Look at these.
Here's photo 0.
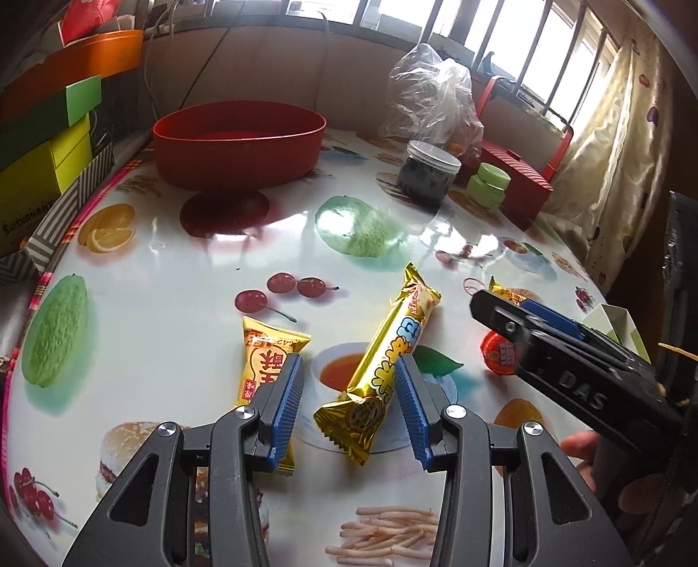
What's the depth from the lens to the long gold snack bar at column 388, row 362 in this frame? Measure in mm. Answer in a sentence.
The camera is 127 mm from the long gold snack bar at column 388, row 362.

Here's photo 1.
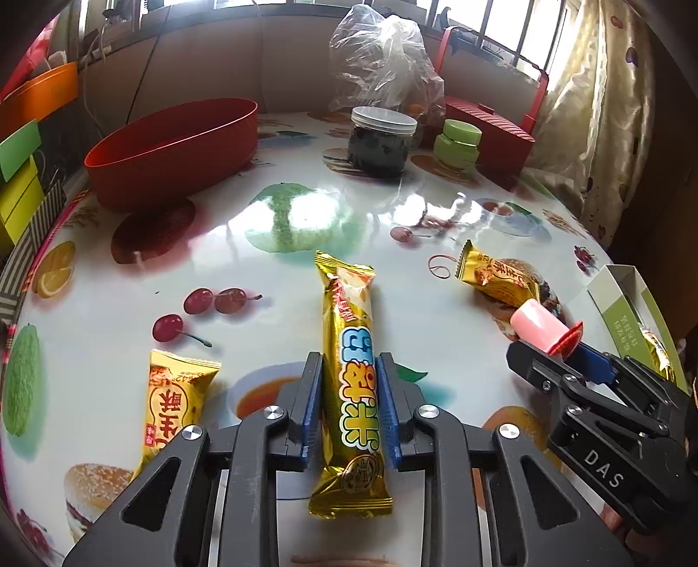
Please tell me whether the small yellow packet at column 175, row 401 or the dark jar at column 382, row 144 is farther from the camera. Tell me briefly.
The dark jar.

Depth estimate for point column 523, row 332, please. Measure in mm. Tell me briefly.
The depth is 139 mm.

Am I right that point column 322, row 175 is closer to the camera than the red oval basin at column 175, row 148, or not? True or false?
false

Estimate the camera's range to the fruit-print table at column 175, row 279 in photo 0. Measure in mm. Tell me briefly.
154 mm from the camera.

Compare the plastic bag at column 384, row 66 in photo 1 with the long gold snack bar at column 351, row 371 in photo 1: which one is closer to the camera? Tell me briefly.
The long gold snack bar is in front.

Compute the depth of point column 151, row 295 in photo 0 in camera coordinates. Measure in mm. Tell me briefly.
It's 142 mm away.

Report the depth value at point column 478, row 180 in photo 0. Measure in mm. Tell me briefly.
Roughly 333 mm from the viewpoint.

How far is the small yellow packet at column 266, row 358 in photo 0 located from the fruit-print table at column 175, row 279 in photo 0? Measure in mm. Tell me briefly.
That's roughly 94 mm.

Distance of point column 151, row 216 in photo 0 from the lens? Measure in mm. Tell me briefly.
185 mm from the camera.

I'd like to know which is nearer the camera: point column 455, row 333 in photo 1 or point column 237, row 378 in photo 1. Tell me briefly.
The closer one is point column 237, row 378 in photo 1.

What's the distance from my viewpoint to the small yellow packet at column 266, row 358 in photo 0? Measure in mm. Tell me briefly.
It's 121 mm away.

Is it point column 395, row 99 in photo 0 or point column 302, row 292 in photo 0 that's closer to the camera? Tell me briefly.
Point column 302, row 292 in photo 0 sits closer.

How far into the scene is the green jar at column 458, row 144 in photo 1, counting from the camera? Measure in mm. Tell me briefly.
Somewhere near 276 mm.

